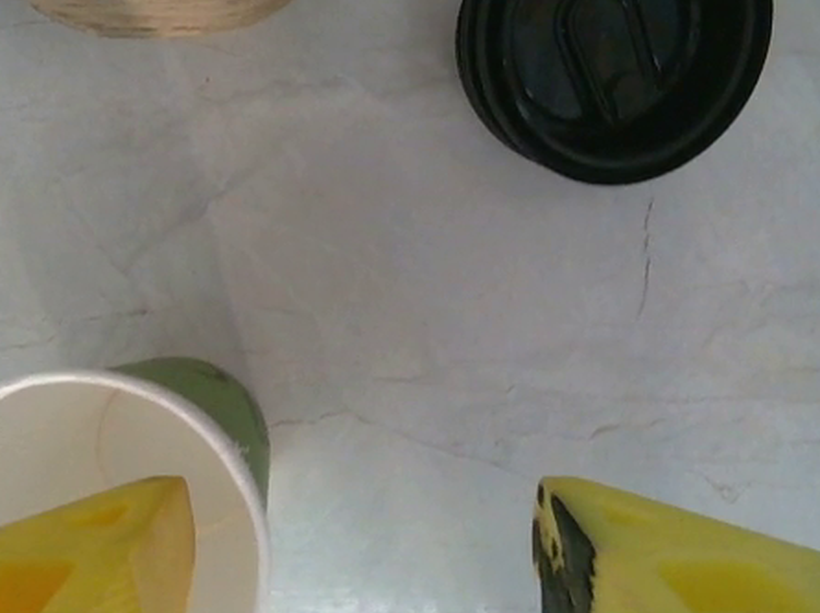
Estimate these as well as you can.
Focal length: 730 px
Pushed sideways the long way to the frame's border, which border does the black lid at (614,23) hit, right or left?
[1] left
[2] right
1

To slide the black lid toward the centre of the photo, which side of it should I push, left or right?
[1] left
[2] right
2

